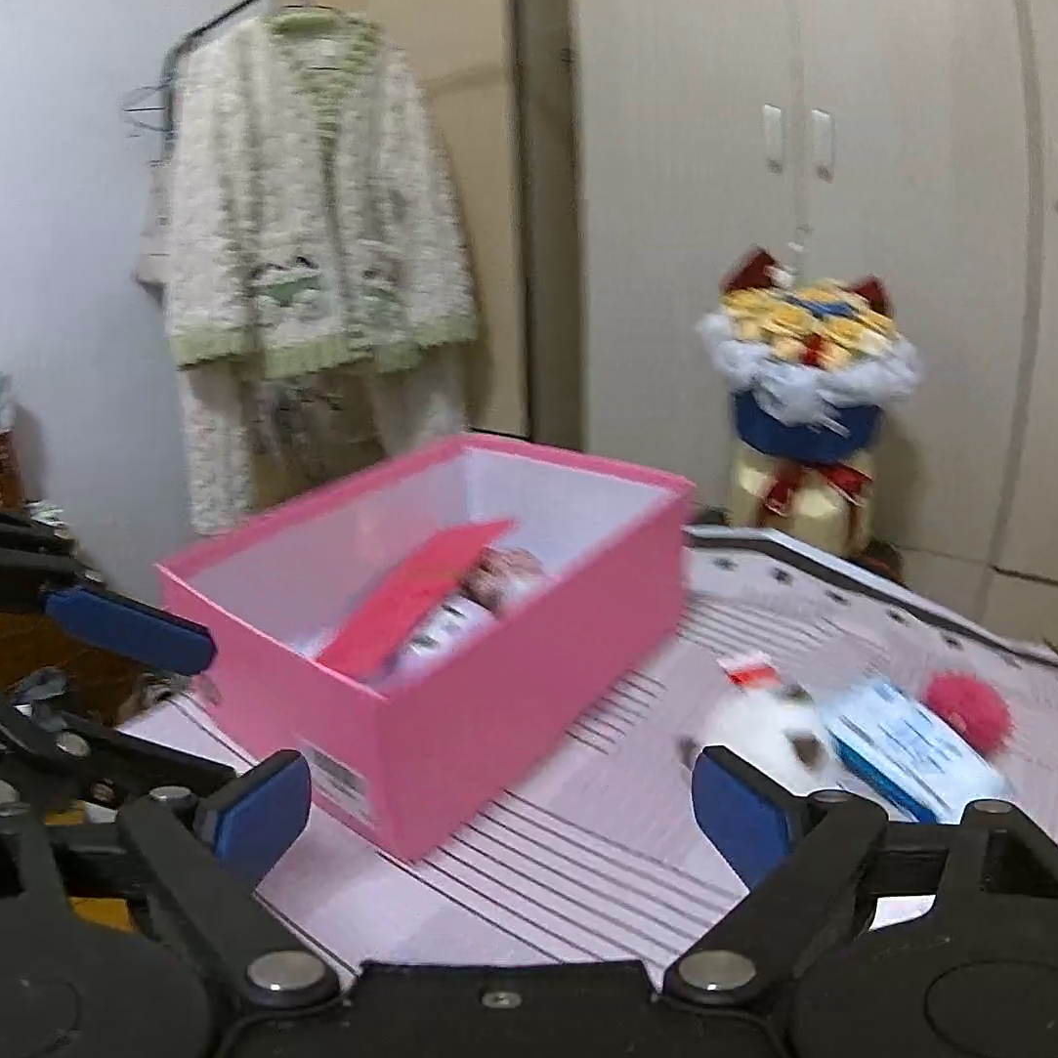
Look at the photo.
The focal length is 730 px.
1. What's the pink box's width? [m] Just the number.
0.316
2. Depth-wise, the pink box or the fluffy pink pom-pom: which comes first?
pink box
